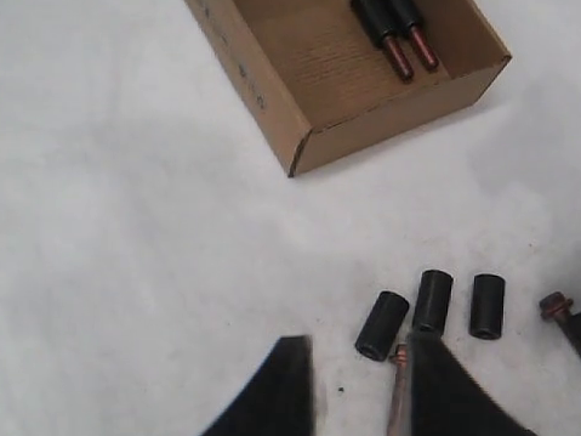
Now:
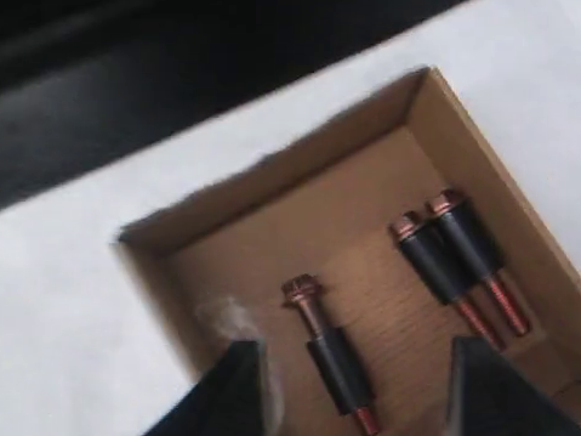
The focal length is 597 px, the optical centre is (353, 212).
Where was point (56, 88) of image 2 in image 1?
out of view
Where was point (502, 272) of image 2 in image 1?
[422, 33]
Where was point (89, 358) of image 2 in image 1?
[111, 27]
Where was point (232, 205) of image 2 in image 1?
out of view
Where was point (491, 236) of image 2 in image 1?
[416, 5]
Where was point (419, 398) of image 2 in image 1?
[361, 102]
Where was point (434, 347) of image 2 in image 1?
[373, 74]
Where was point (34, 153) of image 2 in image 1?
out of view
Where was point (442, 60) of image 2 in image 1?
out of view
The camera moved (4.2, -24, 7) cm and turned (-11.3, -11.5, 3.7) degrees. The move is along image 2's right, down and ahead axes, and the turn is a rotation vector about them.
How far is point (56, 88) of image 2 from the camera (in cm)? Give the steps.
Same point in image 1: out of view, so can't triangulate
Depth ≈ 30.5 cm
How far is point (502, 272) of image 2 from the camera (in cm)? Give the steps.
Same point in image 1: (422, 33)
Lens distortion: small
Corrected for the turn = (422, 33) rotated by (11.3, 11.5, -3.7) degrees = (543, -127)
Parallax in y = -127 - 272 = -399 px
Pixels from centre = -127 - 212 = -339 px
Depth = (focal length · move down - pixels from centre · move ahead) / parallax = (597 · (-24) - (-339) · 7) / (-399) = (-14328 - (-2373)) / (-399) = -11955 / (-399) = 30.0 cm
